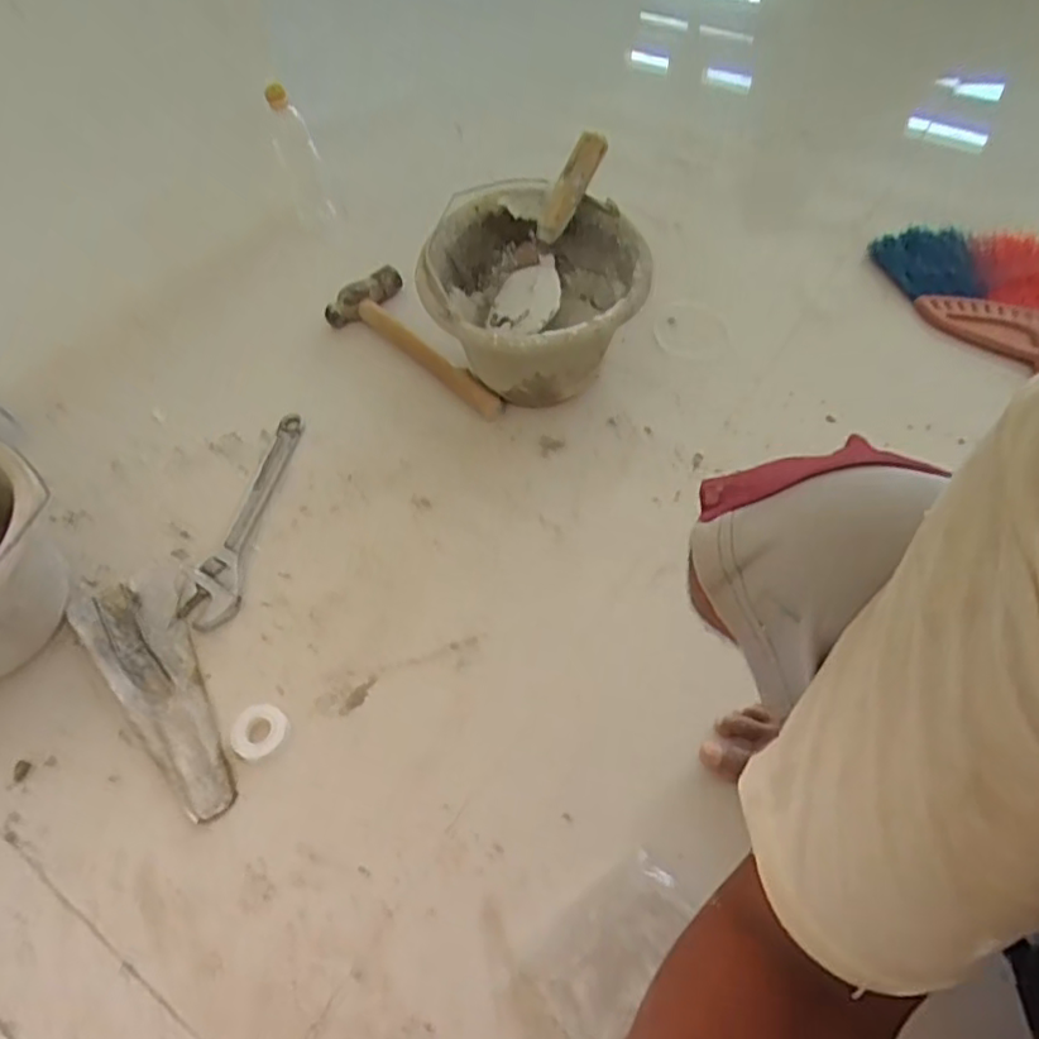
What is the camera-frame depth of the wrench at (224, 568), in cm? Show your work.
Edges: (284, 417), (203, 631)
Actual size across the line of sight ~ 26.6 cm
Apparent size = sqrt((284 - 203)**2 + (631 - 417)**2) = 229 px
Focal length ~ 740 px
Distance from the camera = focal length * actual size / apparent size = 740 * 26.6 / 229 = 86.0 cm
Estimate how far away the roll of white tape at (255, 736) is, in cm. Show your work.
Edges: (258, 703), (258, 761)
Actual size across the line of sight ~ 5.6 cm
Apparent size = 761 - 703 = 58 px
Distance from the camera = focal length * actual size / apparent size = 740 * 5.6 / 58 = 71.4 cm
